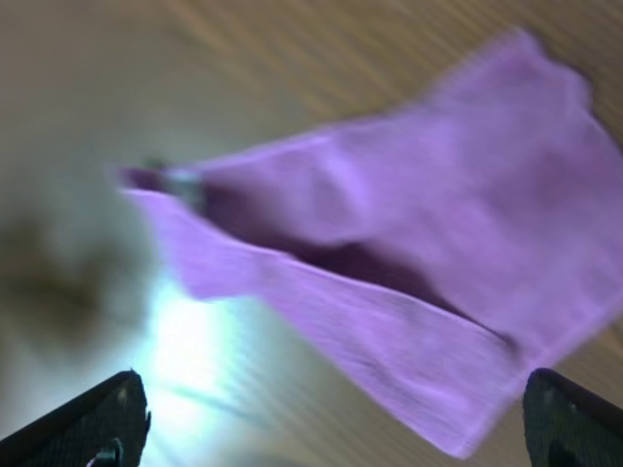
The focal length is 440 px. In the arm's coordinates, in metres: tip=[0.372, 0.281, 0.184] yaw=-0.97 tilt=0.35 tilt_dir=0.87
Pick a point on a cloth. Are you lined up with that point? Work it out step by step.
Cloth: at (445, 231)
Going straight down, the gripper lands at: (358, 268)
Error right in the image ≈ 0.054 m
Error up in the image ≈ 0.025 m
Image right, in the arm's axes = (cos(yaw), sin(yaw)) = (cos(-0.97), sin(-0.97)) = (0.565, -0.825)
Image up, in the arm's axes = (-sin(yaw), cos(yaw)) = (0.825, 0.565)
Move = error right × image right + error up × image up = 0.054 × (0.565, -0.825) + 0.025 × (0.825, 0.565) = (0.051, -0.030) m
New position = tip + move = (0.372, 0.281) + (0.051, -0.030) = (0.423, 0.251) m
Length of the move = √(0.051² + (-0.030)²) = 0.059 m
Lined up (within 0.02 m)? 0.059 ≥ 0.02, so no
